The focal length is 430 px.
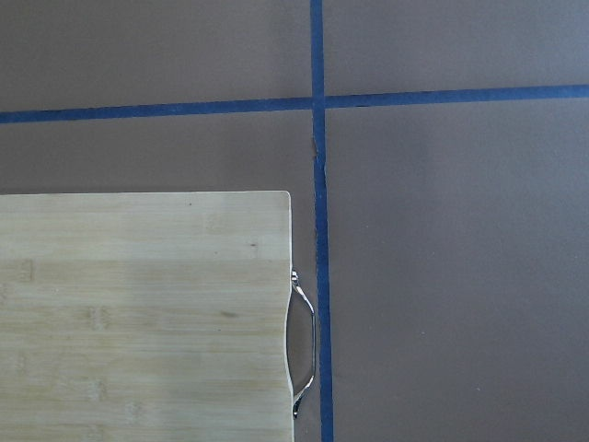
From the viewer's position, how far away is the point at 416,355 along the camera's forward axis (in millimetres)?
346

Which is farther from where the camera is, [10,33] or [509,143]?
[10,33]

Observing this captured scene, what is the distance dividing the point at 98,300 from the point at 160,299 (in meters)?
0.052

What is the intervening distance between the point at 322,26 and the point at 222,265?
8.58 inches

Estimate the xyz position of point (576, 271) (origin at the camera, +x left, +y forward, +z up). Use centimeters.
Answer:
(-22.6, 34.2, -4.2)

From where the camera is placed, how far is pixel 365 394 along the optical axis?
13.67 inches

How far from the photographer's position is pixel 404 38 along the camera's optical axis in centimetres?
35.6

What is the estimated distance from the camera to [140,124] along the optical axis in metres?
0.366

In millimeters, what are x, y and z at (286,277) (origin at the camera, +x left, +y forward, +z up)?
(7, 342, -47)

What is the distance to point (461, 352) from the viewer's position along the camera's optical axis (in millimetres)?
344

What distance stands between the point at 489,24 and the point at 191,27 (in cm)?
25.1

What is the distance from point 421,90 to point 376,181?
0.278 ft

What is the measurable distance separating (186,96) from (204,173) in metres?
0.069

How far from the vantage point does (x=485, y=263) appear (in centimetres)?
34.6

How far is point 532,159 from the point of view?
1.138 ft

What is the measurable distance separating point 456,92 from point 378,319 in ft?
0.652

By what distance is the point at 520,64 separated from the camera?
1.148ft

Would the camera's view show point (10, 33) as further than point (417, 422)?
Yes

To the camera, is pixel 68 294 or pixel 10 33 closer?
pixel 68 294

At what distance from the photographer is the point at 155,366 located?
1.129 feet

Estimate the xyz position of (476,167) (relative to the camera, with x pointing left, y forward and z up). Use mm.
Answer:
(-148, 349, 43)
